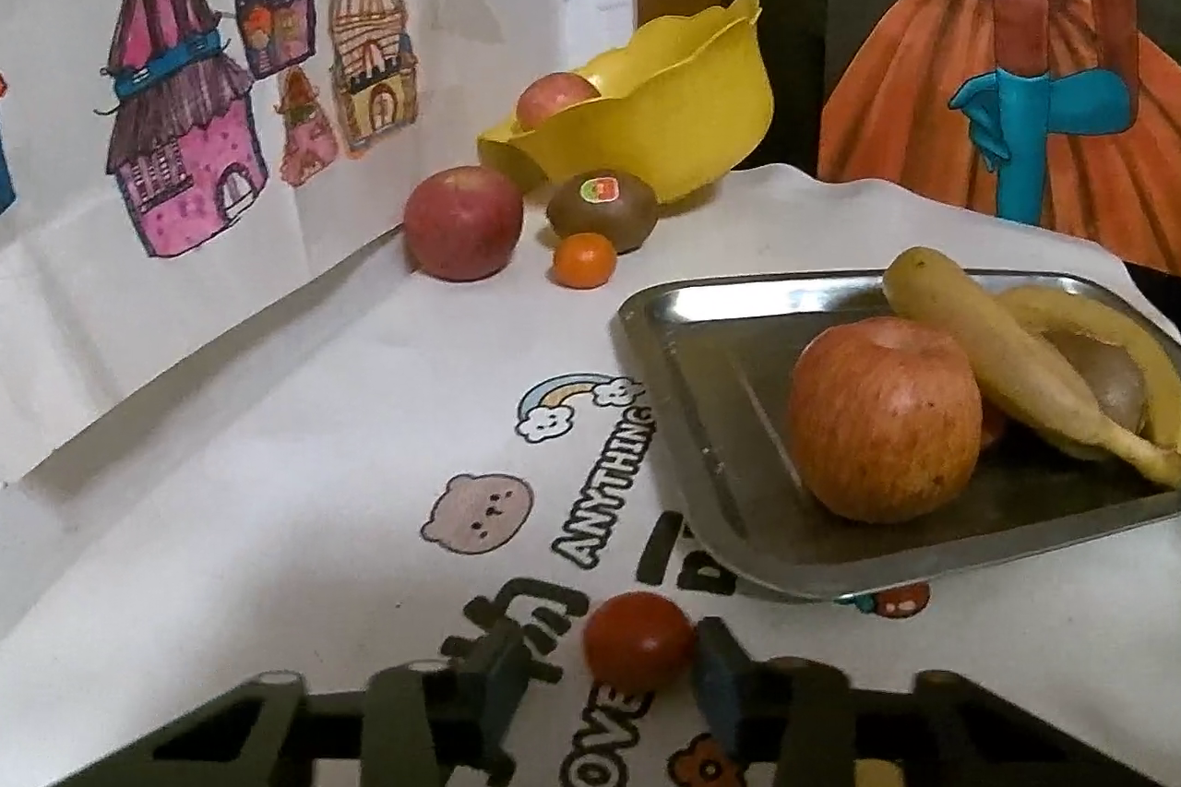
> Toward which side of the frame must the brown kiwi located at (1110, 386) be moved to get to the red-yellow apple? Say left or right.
left
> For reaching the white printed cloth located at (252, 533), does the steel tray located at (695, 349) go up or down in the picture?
down
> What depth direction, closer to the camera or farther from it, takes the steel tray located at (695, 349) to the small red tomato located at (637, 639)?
closer
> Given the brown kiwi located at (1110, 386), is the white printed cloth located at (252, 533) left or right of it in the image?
left
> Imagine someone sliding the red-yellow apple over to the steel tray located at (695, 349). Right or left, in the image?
left
